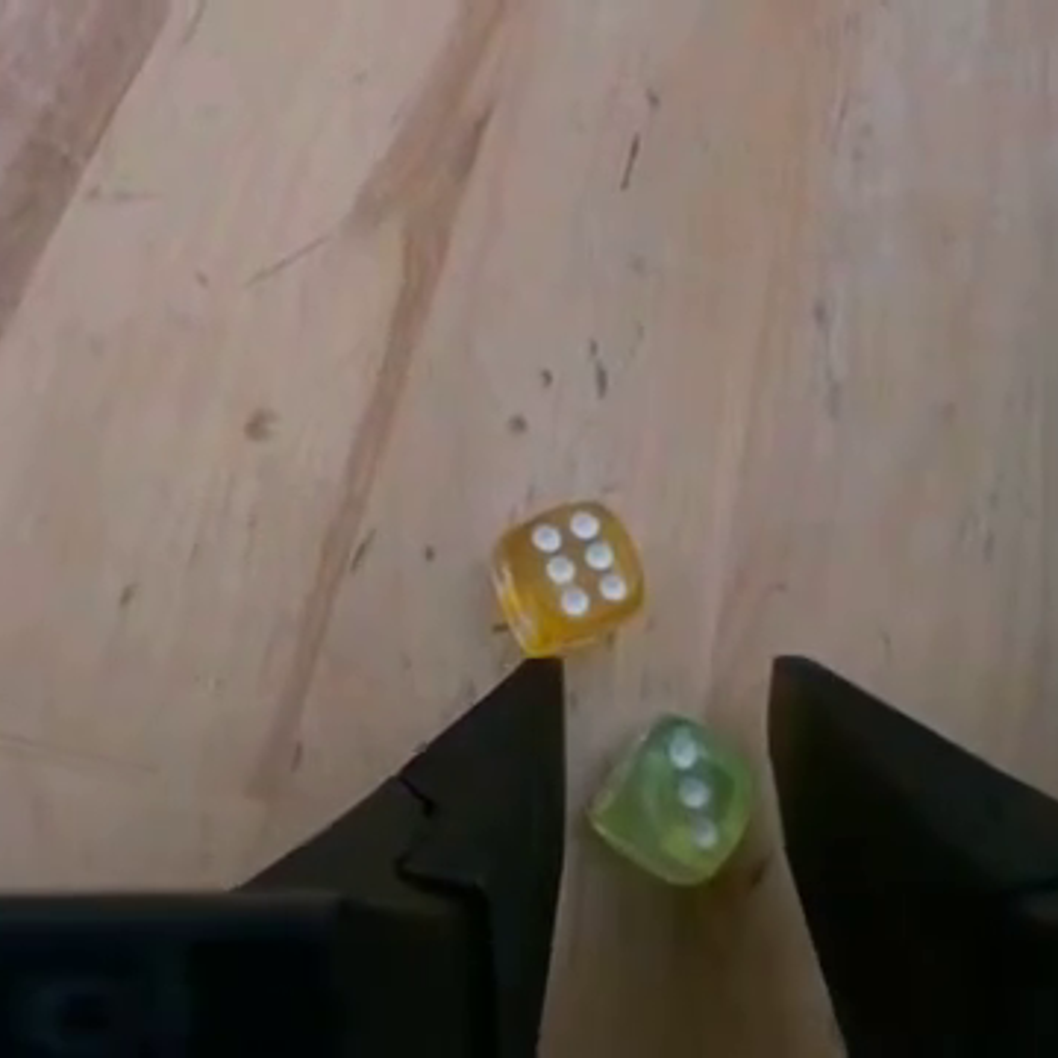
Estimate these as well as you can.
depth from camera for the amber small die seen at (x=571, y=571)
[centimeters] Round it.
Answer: 10 centimeters.
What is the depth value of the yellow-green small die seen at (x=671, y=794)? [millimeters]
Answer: 99 millimeters.
